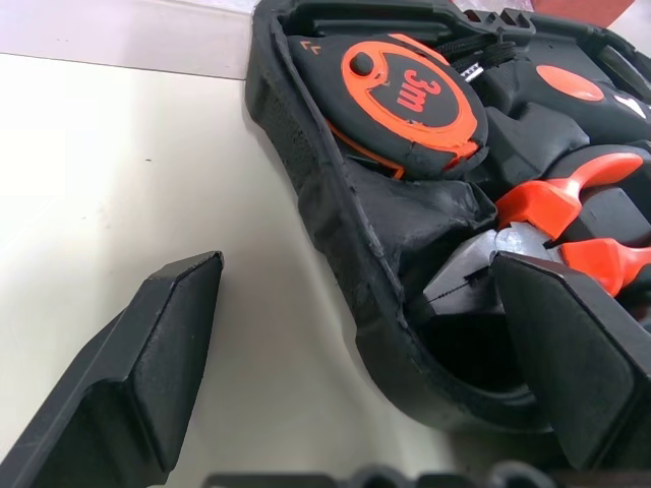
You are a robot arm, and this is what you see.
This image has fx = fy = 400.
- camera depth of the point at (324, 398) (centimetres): 9.8
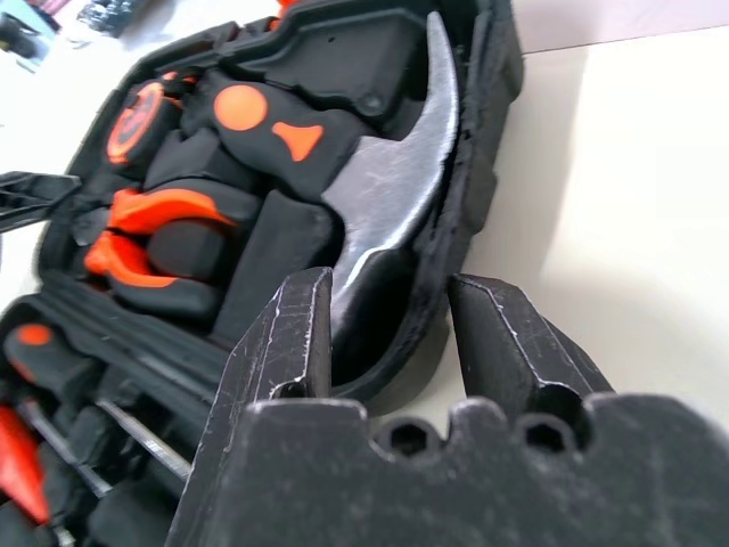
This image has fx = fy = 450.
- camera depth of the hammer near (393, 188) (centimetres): 12.8
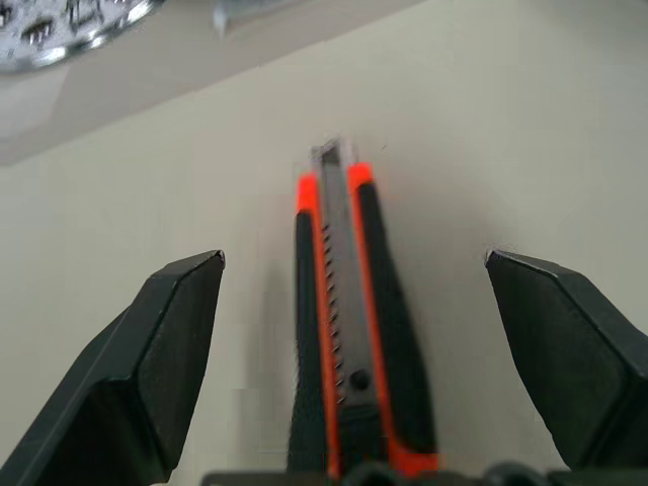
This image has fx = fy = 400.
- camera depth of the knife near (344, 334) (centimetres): 10.5
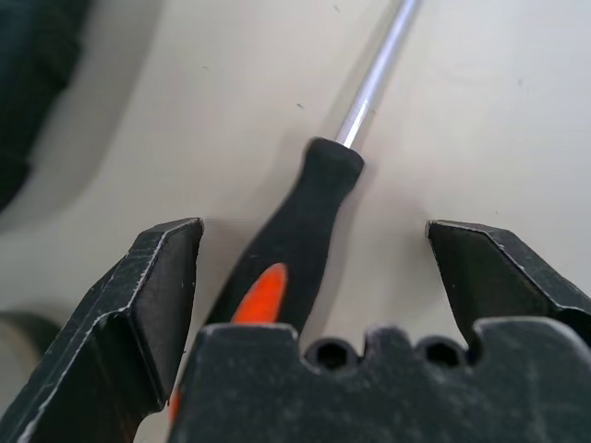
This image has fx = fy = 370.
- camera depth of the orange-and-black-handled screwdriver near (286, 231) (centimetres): 9.6
